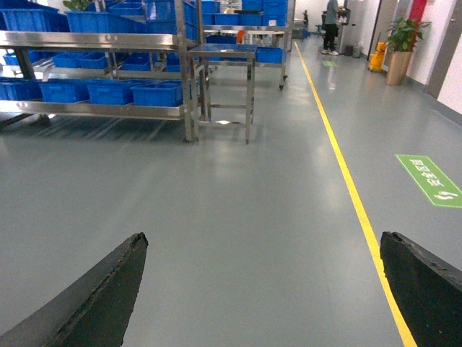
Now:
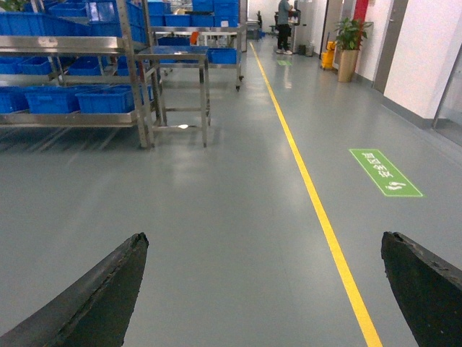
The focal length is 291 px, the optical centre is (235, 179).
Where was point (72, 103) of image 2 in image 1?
[127, 96]
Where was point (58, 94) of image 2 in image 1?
[115, 87]
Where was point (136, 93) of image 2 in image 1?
[185, 88]
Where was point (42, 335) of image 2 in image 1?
on the gripper
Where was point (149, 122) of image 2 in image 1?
[195, 117]
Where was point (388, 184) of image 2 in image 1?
[438, 193]
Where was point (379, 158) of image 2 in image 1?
[428, 166]
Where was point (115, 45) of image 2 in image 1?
[170, 42]
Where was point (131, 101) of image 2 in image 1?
[180, 96]
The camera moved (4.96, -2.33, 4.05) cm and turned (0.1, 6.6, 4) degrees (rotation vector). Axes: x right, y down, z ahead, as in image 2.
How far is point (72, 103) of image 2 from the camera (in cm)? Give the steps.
In image 1: (127, 96)
Lens distortion: small
With the camera's turn undone = (127, 96) rotated by (-0.1, -6.6, -4) degrees = (81, 102)
Shift in x = 81 - 72 = 9 px, too small to triangulate
Depth by eye ≈ 232.3 cm
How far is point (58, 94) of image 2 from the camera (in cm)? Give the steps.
In image 1: (115, 87)
Lens distortion: small
With the camera's turn undone = (115, 87) rotated by (-0.1, -6.6, -4) degrees = (67, 93)
Shift in x = 67 - 58 = 9 px, too small to triangulate
Depth by eye ≈ 226.1 cm
